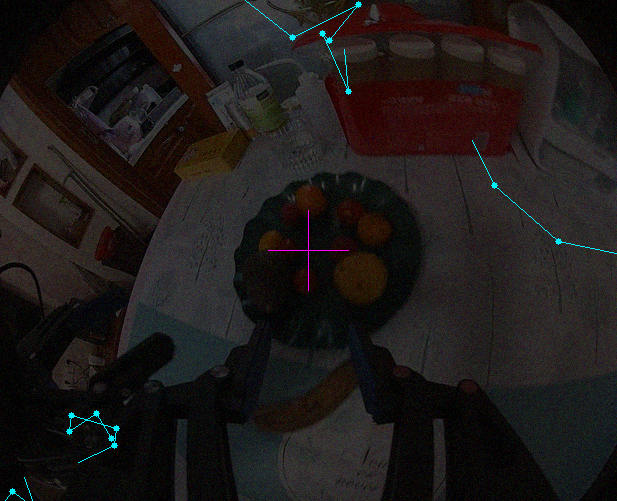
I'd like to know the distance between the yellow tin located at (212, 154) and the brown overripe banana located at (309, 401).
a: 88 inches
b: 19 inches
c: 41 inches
b
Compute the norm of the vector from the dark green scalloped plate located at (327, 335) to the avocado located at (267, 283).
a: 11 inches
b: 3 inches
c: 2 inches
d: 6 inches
b
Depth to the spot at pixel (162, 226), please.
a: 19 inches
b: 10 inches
a
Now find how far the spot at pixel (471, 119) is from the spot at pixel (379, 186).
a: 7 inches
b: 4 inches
a
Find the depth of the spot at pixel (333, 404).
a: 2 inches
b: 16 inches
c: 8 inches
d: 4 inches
c
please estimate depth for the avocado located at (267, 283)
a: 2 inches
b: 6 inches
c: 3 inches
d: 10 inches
d
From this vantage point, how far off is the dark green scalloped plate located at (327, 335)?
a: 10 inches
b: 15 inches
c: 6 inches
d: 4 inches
a
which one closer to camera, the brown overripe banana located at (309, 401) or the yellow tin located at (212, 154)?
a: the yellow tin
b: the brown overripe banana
b
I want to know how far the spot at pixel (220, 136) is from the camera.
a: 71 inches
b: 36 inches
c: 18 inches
c
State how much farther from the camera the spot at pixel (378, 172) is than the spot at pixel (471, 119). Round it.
5 inches.
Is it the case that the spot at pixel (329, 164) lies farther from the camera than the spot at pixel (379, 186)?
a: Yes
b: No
a
